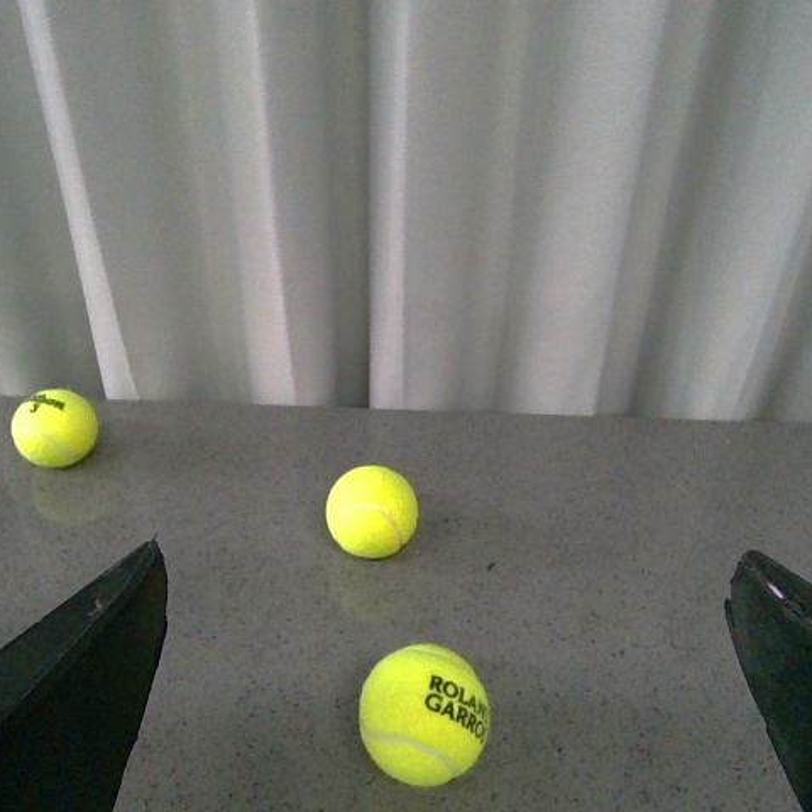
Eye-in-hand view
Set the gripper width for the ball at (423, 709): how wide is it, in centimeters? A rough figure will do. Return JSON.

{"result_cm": 6}

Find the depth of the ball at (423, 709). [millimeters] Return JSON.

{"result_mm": 326}

